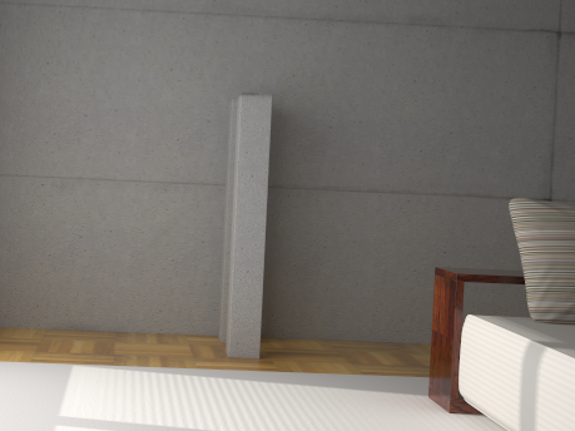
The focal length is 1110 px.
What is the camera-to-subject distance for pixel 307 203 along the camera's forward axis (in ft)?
26.4

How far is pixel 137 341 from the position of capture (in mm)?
7511

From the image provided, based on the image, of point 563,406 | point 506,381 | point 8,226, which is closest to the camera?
point 563,406

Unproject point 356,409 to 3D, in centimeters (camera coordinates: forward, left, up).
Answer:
(573, -35, -99)

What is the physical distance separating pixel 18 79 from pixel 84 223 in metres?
1.13

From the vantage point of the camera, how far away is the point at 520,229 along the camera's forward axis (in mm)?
5760

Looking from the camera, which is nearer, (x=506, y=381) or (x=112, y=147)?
(x=506, y=381)

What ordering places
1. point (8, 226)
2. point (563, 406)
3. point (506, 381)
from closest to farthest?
point (563, 406) < point (506, 381) < point (8, 226)

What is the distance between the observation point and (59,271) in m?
7.82

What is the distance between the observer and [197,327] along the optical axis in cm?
798

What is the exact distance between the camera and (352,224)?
8.11 meters

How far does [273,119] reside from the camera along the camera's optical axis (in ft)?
26.2

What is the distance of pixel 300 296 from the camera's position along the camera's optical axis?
8080 mm

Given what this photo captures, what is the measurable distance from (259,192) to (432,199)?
168 centimetres

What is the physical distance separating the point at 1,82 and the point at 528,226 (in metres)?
3.91

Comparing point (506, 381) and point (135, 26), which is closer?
point (506, 381)

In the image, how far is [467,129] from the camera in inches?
323

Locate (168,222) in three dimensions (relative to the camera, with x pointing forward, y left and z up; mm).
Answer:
(7919, 856, -49)

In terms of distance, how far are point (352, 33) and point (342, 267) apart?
1.69 metres

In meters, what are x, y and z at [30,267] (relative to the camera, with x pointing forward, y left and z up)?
(7.79, 1.84, -0.37)

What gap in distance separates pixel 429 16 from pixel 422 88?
0.52 metres

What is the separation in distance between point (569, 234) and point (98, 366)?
2749mm
